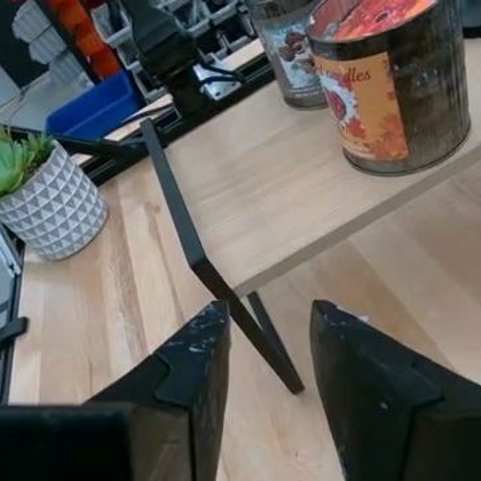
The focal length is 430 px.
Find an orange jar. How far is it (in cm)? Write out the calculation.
Location: (392, 80)
Edges: (323, 91), (467, 78)
Size in the image = sqrt((467 - 323)**2 + (91 - 78)**2) = 145 px
Physical size ~ 7.4 cm
Depth = focal length * physical size / size in the image = 430 * 7.4 / 145 = 21.9 cm
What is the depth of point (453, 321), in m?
0.335
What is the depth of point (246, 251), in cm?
27.3
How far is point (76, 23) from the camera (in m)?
2.477
